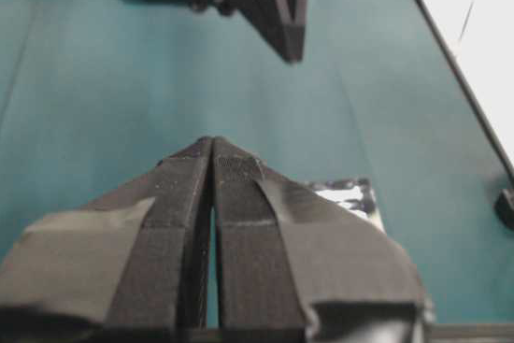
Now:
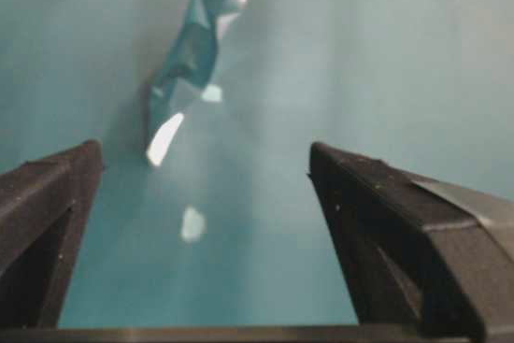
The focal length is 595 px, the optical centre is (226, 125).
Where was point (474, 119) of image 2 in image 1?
[391, 224]
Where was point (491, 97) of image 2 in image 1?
[403, 201]
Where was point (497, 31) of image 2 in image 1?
[400, 139]
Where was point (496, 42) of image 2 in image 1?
[401, 150]
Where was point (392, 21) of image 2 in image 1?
[308, 155]
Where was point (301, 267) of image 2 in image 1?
out of view
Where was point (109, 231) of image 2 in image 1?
out of view
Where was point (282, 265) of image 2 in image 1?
out of view
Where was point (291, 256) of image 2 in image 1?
out of view
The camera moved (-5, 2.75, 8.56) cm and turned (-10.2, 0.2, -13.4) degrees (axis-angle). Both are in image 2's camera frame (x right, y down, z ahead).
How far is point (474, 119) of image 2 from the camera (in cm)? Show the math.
In image 1: (391, 224)
Lens distortion: small
Corrected for the turn = (391, 224) rotated by (10.2, -0.2, 13.4) degrees = (371, 153)
Disparity in x = 371 - 474 = -103 px
Pixels from centre = 371 - 226 = 145 px
Depth = (focal length · move right - pixels from centre · move ahead) / disparity = (595 · (-5) - 145 · 8.56) / (-103) = (-2975 - 1241.2) / (-103) = -4216.2 / (-103) = 40.9 cm
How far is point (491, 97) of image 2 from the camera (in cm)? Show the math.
In image 1: (403, 201)
Lens distortion: small
Corrected for the turn = (403, 201) rotated by (10.2, -0.2, 13.4) degrees = (389, 134)
Disparity in x = 389 - 491 = -102 px
Pixels from centre = 389 - 226 = 163 px
Depth = (focal length · move right - pixels from centre · move ahead) / disparity = (595 · (-5) - 163 · 8.56) / (-102) = (-2975 - 1395.28) / (-102) = -4370.28 / (-102) = 42.8 cm
